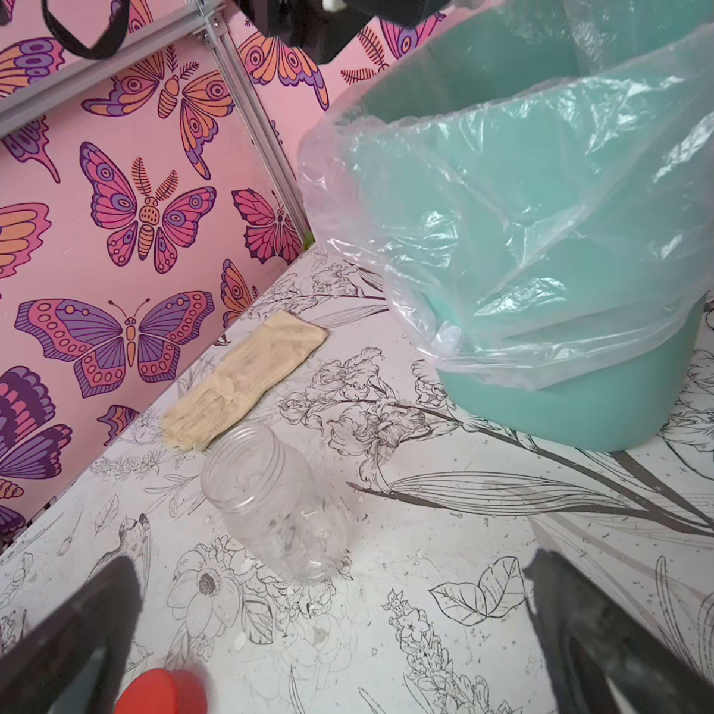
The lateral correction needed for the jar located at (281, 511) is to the left.
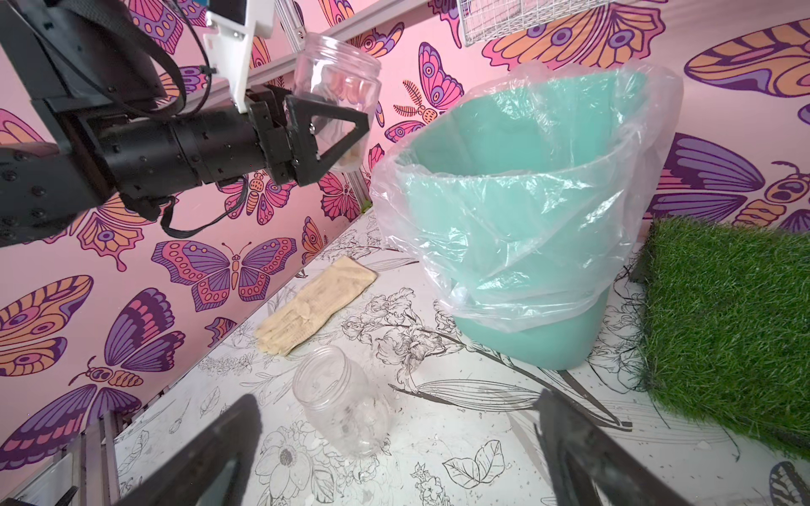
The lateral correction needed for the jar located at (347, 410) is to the left.
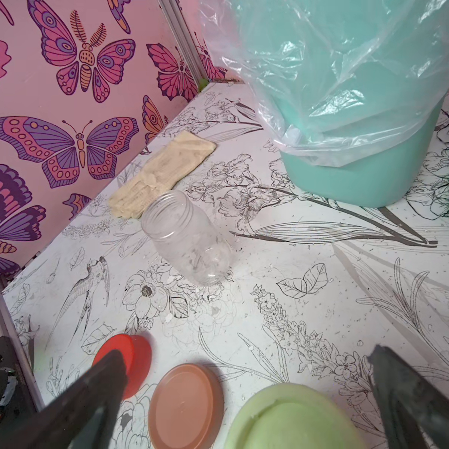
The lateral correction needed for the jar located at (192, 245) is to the left.
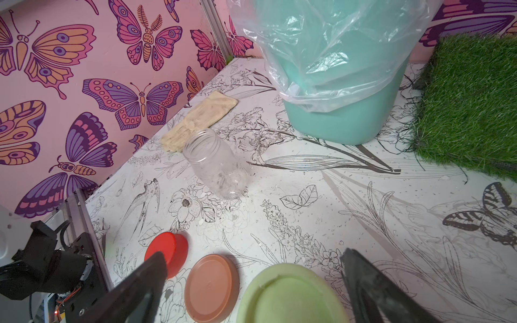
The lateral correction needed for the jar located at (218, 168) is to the left.
